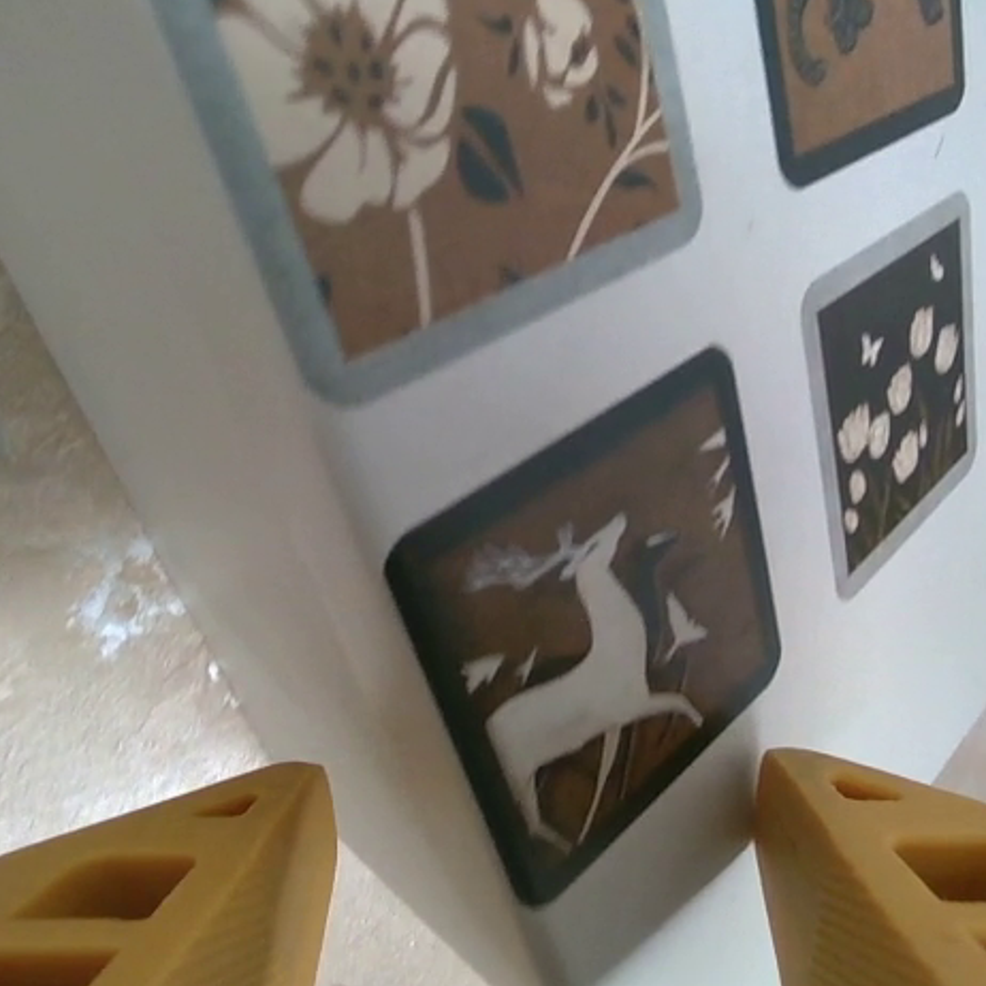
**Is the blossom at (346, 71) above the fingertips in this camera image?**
Yes.

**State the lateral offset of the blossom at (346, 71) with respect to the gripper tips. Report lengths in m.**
Left by 0.011 m.

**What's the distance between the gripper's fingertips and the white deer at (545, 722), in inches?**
1.2 in.

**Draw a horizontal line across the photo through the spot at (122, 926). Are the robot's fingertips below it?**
No.

